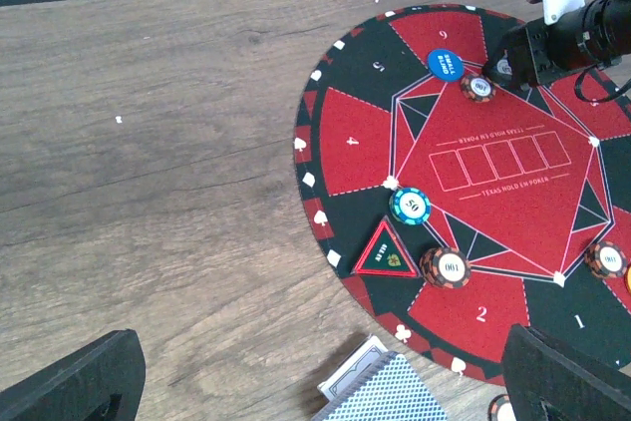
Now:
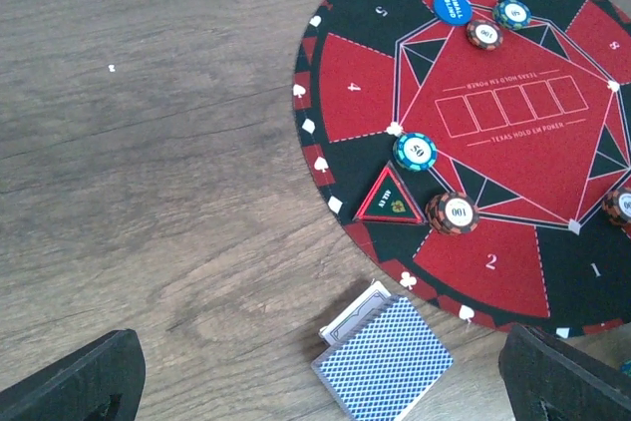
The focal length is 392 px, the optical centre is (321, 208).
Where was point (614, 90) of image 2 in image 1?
[595, 145]
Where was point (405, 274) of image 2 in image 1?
[400, 327]
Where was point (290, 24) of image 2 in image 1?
[292, 78]
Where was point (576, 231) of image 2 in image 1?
[561, 284]
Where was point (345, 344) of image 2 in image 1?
[344, 402]
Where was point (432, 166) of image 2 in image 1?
[426, 220]
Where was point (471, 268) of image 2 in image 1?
[462, 321]
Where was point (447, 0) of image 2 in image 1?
[440, 57]
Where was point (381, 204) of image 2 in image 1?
[377, 257]
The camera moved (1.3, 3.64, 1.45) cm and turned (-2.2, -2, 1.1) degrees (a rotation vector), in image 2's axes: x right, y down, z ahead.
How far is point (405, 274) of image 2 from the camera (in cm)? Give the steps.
Match in image 1: (400, 327)
Lens distortion: small
Corrected for the turn = (400, 327) rotated by (2.2, 2, -1.1) degrees = (416, 310)
Disparity in y = 310 - 274 = 36 px
Pixels from centre = 310 - 208 = 102 px
Depth = (focal length · move down - pixels from centre · move ahead) / disparity = (392 · 3.64 - 102 · 1.45) / 36 = (1426.88 - 147.9) / 36 = 1278.98 / 36 = 35.5 cm
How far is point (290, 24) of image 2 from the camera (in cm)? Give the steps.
Match in image 1: (292, 78)
Lens distortion: small
Corrected for the turn = (292, 78) rotated by (2.2, 2, -1.1) degrees = (303, 62)
Disparity in y = 62 - 24 = 38 px
Pixels from centre = 62 - 208 = -146 px
Depth = (focal length · move down - pixels from centre · move ahead) / disparity = (392 · 3.64 - (-146) · 1.45) / 38 = (1426.88 - (-211.7)) / 38 = 1638.58 / 38 = 43.1 cm
